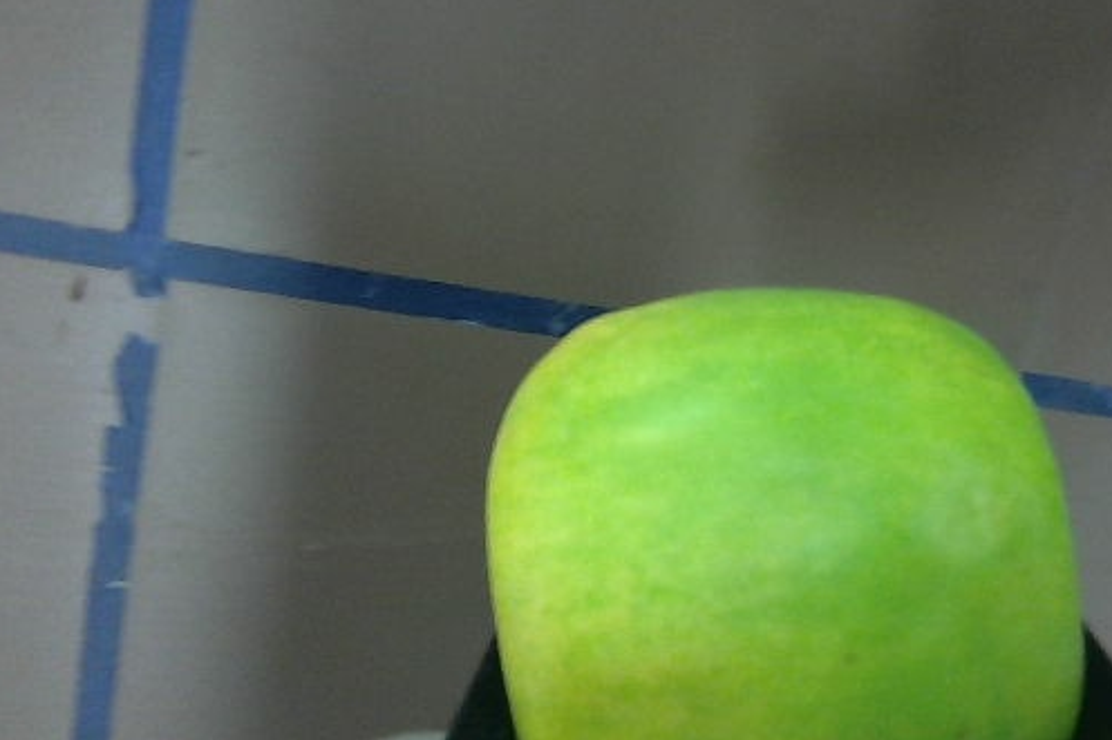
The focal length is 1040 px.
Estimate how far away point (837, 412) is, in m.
0.127
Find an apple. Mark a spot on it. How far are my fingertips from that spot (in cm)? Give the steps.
Where the fingertips would meet: at (782, 653), depth ≈ 16.0 cm
Apple: at (781, 544), depth ≈ 11.6 cm
Ahead = object depth - fingertip depth = 11.6 - 16.0 = -4.4 cm
Right of the fingertips ≈ -0.3 cm
Down from the fingertips ≈ -2.8 cm
Distance = √(ahead² + right² + down²) = √((-4.4)² + (-0.3)² + (-2.8)²) = 5.2 cm
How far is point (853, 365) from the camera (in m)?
0.133
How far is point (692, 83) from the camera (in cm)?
26.7
